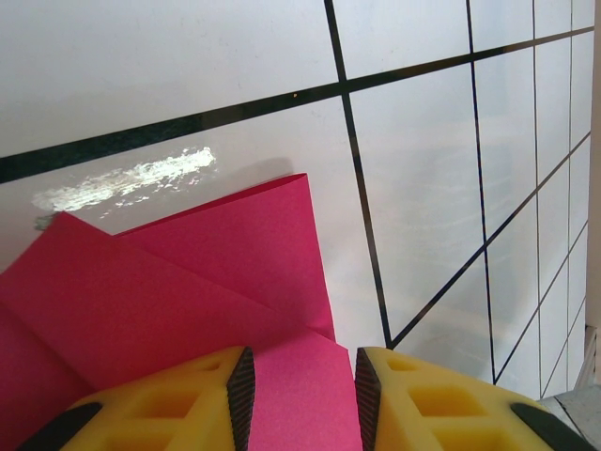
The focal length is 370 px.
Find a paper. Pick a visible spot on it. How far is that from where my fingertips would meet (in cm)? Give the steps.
Where the fingertips would meet: at (304, 363), depth ≈ 9.4 cm
Paper: at (122, 312), depth ≈ 7.4 cm
Forward = object depth − fingertip depth = 7.4 − 9.4 = -2.0 cm
Right of the fingertips ≈ -3.7 cm
Down from the fingertips ≈ -1.7 cm
Straight-line distance = √(forward² + right² + down²) = √((-2.0)² + (-3.7)² + (-1.7)²) = 4.5 cm
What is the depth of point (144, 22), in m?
0.074
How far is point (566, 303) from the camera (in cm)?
37.9
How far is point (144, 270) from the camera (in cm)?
7.6
